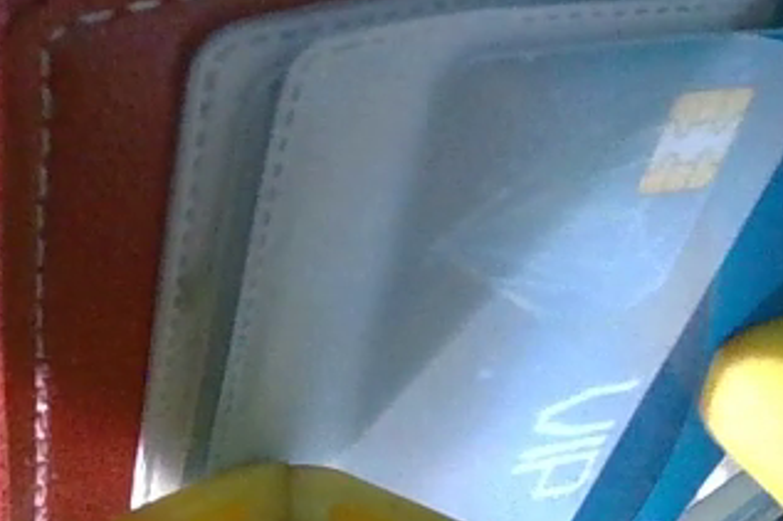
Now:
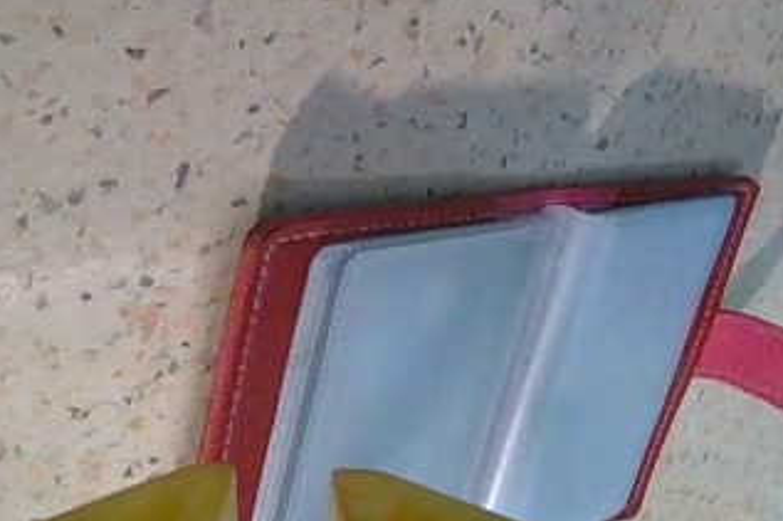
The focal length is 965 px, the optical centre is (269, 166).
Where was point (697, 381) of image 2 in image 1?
out of view
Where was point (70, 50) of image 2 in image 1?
out of view
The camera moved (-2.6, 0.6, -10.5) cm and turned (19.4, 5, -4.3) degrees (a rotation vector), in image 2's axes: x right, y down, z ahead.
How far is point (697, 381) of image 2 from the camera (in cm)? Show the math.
Match in image 1: out of view, so can't triangulate
Depth by eye ~ 28.1 cm
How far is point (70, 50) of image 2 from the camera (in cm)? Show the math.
Match in image 1: out of view, so can't triangulate
Depth by eye ~ 12.8 cm
